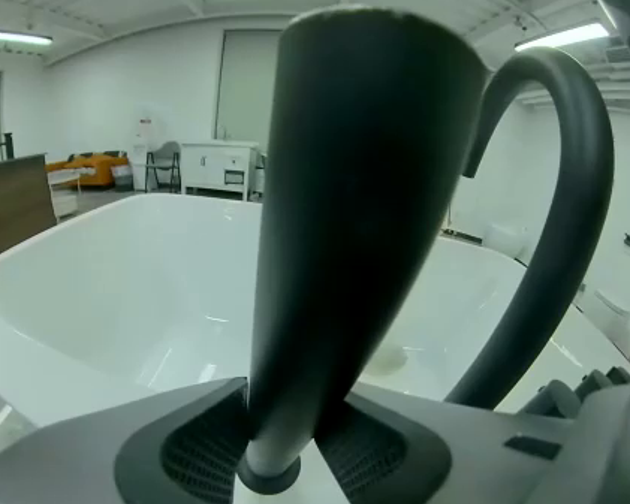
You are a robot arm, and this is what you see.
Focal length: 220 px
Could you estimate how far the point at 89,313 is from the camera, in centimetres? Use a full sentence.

Looking through the camera, the point at 89,313 is about 38.7cm away.

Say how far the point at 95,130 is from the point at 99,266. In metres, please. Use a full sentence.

Between the point at 95,130 and the point at 99,266, the distance is 4.598m.

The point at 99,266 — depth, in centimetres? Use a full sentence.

The distance between the lens and the point at 99,266 is 43.7cm.

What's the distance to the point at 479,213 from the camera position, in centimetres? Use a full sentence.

In this image, the depth of the point at 479,213 is roughly 356.0cm.

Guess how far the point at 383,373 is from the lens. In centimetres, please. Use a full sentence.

From the viewpoint of this photo, the point at 383,373 is 77.1cm away.

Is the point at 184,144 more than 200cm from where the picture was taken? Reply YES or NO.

YES.

